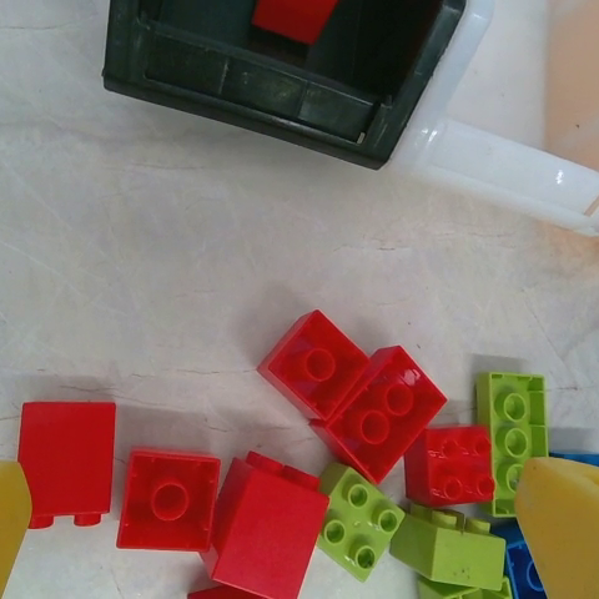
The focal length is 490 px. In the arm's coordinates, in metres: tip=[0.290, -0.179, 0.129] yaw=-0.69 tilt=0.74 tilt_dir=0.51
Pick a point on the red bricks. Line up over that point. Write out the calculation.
Red bricks: at (169, 501)
Spot straight below the gripper: (192, 452)
Error right in the image ≈ -0.007 m
Error up in the image ≈ -0.016 m
Image right, in the arm's axes = (cos(yaw), sin(yaw)) = (cos(-0.69), sin(-0.69)) = (0.771, -0.637)
Image up, in the arm's axes = (-sin(yaw), cos(yaw)) = (0.637, 0.771)
Move = error right * image right + error up * image up = -0.007 * (0.771, -0.637) + (-0.016) * (0.637, 0.771) = (-0.016, -0.008) m
Goal = tip + move = (0.290, -0.179) + (-0.016, -0.008) = (0.274, -0.187) m
Distance to move = sqrt((-0.016)^2 + (-0.008)^2) = 0.018 m
Lined up before the move (within 0.02 m)? 0.018 < 0.02, so yes
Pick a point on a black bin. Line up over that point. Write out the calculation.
Black bin: at (251, 87)
Spot straight below the gripper: (192, 452)
Error right in the image ≈ 0.017 m
Error up in the image ≈ 0.137 m
Image right, in the arm's axes = (cos(yaw), sin(yaw)) = (cos(-0.69), sin(-0.69)) = (0.771, -0.637)
Image up, in the arm's axes = (-sin(yaw), cos(yaw)) = (0.637, 0.771)
Move = error right * image right + error up * image up = 0.017 * (0.771, -0.637) + 0.137 * (0.637, 0.771) = (0.100, 0.095) m
Goal = tip + move = (0.290, -0.179) + (0.100, 0.095) = (0.390, -0.084) m
Distance to move = sqrt(0.100^2 + 0.095^2) = 0.138 m
Lined up before the move (within 0.02 m)? 0.138 >= 0.02, so no
